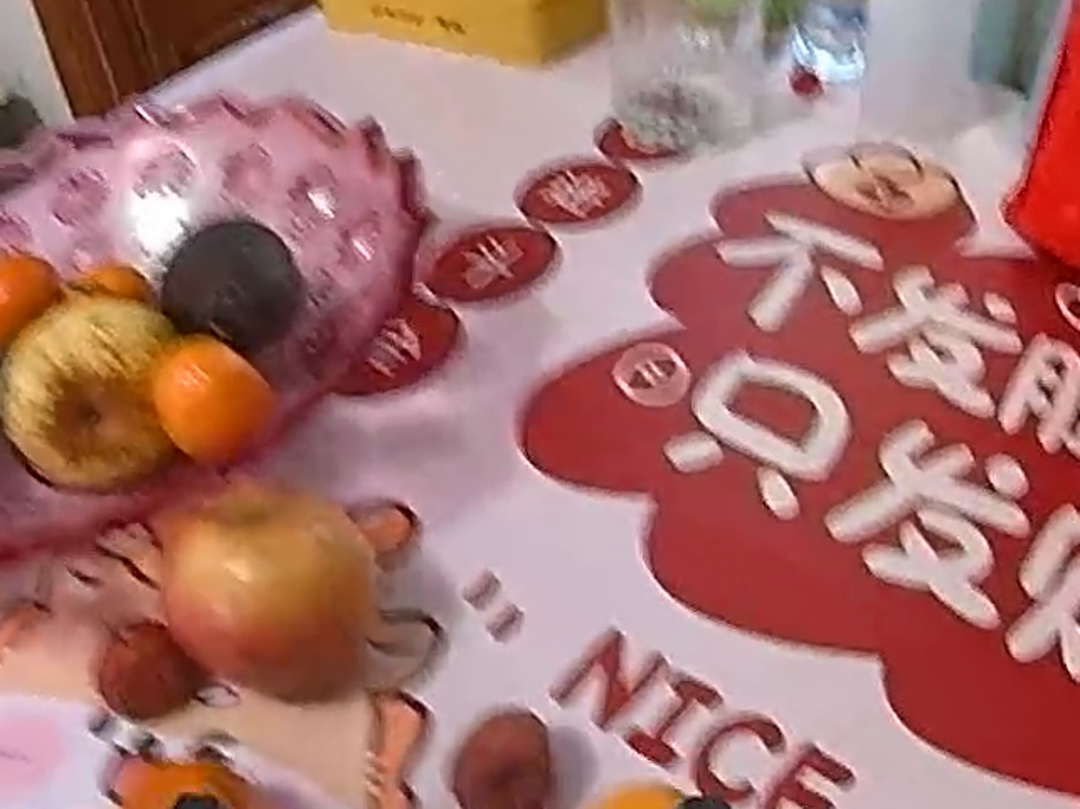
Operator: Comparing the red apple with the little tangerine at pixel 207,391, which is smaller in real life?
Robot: little tangerine
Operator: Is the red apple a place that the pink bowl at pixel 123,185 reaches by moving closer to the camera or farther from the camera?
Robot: closer
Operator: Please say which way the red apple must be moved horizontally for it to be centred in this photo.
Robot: right
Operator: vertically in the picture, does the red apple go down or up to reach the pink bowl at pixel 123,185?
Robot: up
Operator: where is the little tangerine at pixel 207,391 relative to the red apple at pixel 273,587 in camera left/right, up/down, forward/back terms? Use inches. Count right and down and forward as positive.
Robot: -1.2, -2.4, +1.7
